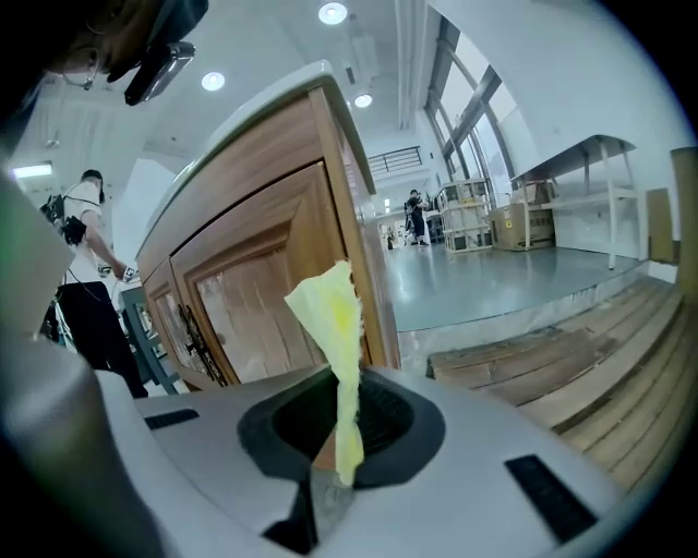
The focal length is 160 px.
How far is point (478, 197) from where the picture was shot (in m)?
1.643

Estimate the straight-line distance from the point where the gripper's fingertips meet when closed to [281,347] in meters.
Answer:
0.087

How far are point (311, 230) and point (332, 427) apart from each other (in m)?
0.136

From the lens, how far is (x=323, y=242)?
0.117 m

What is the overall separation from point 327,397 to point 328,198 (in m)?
0.129

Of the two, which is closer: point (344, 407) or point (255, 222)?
point (344, 407)

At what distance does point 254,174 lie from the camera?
0.116 meters

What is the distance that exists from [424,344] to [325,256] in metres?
0.536

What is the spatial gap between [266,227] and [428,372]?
2.046 feet

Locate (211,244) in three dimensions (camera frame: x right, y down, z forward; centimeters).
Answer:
(-14.9, -4.1, 14.7)

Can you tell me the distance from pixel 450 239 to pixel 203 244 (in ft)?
8.201

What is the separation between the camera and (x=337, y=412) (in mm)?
94

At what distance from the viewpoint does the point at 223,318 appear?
180mm

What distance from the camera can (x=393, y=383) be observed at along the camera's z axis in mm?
80

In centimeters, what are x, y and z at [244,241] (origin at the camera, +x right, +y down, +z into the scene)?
(-9.5, -3.8, 13.5)

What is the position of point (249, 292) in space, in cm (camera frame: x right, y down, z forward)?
(-10.2, 1.1, 15.5)

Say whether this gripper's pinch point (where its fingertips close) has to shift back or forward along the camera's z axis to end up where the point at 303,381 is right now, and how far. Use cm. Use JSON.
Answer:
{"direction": "back", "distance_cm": 2.8}

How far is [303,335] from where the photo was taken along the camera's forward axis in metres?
0.150

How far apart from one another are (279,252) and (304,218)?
0.126ft

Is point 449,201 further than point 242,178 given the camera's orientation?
Yes

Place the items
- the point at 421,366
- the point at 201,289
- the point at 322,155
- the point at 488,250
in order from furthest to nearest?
the point at 488,250, the point at 421,366, the point at 201,289, the point at 322,155

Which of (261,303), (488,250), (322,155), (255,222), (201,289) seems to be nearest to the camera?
(322,155)

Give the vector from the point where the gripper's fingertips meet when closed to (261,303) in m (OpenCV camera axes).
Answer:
(-0.081, -0.032, 0.048)

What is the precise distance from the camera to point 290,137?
0.102 meters

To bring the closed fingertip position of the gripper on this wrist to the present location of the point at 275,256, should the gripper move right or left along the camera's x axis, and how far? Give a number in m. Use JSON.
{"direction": "left", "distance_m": 0.057}

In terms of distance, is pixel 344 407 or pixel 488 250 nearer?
pixel 344 407

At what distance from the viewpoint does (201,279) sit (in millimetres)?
171
